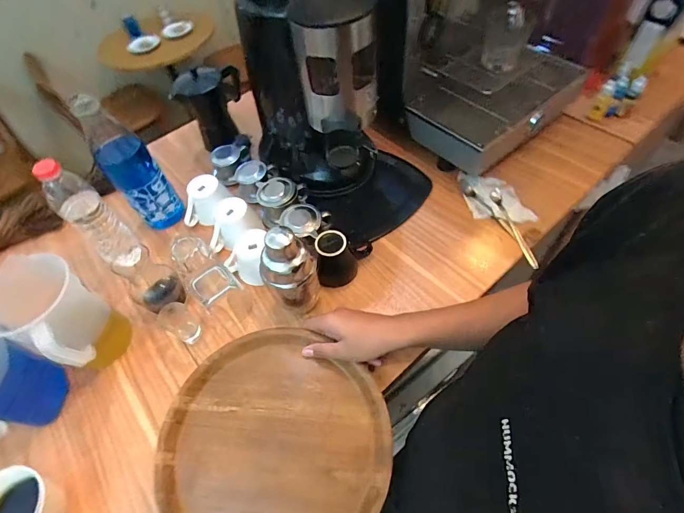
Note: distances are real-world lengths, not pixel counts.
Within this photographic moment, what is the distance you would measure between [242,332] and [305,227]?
7.95 inches

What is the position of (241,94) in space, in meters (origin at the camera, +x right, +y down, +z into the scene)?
(-0.232, -0.374, 0.832)

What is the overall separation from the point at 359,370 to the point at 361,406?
0.046 m

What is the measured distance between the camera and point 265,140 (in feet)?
2.527

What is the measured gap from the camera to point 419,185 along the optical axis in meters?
0.734

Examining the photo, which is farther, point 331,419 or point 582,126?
point 582,126

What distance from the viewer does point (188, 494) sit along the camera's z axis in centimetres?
44.3

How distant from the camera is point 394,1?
1.836 ft

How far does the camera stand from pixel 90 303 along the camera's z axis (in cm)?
51.7

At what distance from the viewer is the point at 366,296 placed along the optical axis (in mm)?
604

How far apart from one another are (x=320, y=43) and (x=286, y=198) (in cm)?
26.2

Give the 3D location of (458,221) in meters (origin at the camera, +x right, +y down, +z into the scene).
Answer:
(0.217, -0.065, 0.670)

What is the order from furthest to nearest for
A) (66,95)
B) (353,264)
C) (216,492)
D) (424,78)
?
1. (66,95)
2. (424,78)
3. (353,264)
4. (216,492)

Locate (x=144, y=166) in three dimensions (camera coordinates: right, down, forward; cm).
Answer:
(-34.6, -15.7, 63.2)

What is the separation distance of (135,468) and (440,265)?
21.30 inches

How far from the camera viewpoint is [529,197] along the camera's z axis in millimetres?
667

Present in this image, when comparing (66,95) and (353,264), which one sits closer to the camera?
(353,264)

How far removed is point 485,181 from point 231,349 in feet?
1.763

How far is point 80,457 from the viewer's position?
19.44 inches

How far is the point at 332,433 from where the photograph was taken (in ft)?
1.556

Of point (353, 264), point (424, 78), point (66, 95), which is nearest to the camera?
point (353, 264)

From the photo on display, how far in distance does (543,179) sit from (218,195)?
0.617 metres

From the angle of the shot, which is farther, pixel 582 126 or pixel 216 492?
pixel 582 126
